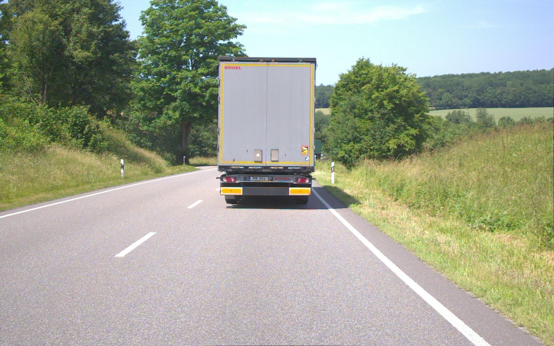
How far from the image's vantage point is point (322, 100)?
24590mm

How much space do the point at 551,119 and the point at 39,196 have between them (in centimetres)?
1861

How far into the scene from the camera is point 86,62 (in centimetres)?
6669

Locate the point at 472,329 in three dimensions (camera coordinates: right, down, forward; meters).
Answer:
(1.71, 1.38, 8.57)

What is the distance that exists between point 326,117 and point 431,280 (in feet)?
43.8

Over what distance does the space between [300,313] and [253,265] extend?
12.9 ft

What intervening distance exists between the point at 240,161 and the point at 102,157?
27.3 m

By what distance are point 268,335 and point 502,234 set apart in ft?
34.8

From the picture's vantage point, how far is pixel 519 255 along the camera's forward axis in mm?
14158

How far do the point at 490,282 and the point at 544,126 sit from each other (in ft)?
93.5

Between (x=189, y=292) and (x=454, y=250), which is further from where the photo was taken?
(x=454, y=250)

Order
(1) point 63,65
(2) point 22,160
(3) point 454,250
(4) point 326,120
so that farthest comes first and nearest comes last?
(1) point 63,65, (2) point 22,160, (4) point 326,120, (3) point 454,250

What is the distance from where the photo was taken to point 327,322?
29.3 ft

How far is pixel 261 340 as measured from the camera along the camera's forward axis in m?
7.96

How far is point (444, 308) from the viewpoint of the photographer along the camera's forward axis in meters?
9.70

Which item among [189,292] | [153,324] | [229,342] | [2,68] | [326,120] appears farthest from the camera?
[2,68]

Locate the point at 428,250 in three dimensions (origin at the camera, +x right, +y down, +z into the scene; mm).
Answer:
(2294, 1213, 14811)

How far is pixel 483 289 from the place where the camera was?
34.9 feet

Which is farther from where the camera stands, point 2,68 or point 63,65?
point 63,65

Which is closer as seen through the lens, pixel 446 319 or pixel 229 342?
pixel 229 342

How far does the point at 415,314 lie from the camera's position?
9291 millimetres

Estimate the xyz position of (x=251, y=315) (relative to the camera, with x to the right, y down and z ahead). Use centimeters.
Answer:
(-22, 136, 928)

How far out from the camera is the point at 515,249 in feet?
50.2
